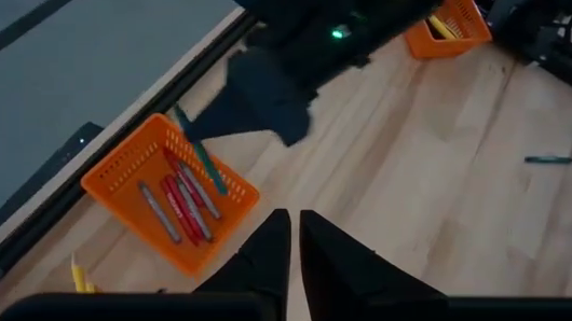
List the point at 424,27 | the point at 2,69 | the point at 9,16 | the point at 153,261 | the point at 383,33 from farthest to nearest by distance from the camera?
1. the point at 9,16
2. the point at 2,69
3. the point at 424,27
4. the point at 153,261
5. the point at 383,33

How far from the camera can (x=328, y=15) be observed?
0.224 m

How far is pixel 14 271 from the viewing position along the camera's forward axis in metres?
0.339

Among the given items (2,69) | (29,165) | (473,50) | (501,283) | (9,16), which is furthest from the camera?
(9,16)

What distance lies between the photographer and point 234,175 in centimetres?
38.0

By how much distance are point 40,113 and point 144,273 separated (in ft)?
3.760

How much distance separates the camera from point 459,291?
0.449 metres

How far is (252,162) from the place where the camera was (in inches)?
17.77

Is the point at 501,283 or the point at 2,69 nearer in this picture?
the point at 501,283

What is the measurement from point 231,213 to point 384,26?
0.272 meters

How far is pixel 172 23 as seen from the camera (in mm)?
1505

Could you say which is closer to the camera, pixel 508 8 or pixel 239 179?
pixel 239 179

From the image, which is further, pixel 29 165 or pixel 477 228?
pixel 29 165

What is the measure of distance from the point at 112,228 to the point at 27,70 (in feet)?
4.090

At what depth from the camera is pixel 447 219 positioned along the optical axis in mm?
486

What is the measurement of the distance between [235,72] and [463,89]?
1.718 feet

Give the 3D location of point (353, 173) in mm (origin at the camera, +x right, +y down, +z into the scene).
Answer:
(91, 19, 480)

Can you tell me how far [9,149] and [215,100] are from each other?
1248 mm

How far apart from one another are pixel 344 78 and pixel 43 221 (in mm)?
438

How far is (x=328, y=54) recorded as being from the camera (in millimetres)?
235

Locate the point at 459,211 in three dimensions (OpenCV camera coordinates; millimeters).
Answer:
(241, 72, 496)

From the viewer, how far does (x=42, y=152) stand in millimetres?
1153

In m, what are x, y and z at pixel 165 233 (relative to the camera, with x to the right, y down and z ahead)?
(-0.137, 0.083, 0.388)
